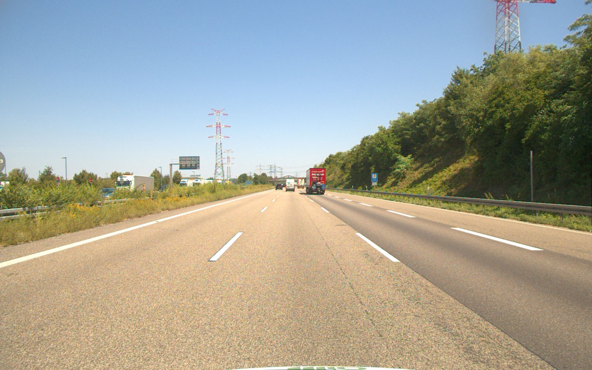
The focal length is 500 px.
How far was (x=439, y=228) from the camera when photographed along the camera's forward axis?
1719cm

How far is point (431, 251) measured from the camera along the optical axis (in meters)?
11.4

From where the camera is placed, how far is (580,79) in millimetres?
24848

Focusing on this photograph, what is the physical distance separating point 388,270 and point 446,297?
210 cm

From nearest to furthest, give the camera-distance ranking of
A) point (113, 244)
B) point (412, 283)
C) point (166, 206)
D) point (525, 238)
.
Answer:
point (412, 283) < point (113, 244) < point (525, 238) < point (166, 206)

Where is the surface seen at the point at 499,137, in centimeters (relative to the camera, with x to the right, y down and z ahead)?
(1433, -303, 3592)

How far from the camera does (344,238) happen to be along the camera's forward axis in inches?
556

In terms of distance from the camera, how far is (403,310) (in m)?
6.11

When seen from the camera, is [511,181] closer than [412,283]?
No

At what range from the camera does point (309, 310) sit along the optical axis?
6096 millimetres

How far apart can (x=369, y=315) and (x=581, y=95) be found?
26408 millimetres

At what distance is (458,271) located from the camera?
28.9 ft

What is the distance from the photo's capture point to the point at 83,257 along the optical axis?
1023 centimetres

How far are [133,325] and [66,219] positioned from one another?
12.5m

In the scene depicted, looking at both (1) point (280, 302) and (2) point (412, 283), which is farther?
(2) point (412, 283)

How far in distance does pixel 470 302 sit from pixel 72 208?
50.1ft

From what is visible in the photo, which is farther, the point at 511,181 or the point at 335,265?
the point at 511,181

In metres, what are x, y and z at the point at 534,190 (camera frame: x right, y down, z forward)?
(13.83, 0.47, 29.44)

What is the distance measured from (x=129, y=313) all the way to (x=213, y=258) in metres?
4.29

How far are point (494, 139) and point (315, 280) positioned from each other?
108 feet

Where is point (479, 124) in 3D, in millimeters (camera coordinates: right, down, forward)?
(13820, -4238, 38412)

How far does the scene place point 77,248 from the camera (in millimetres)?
11599

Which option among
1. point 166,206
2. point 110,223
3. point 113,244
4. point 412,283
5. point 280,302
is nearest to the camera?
point 280,302
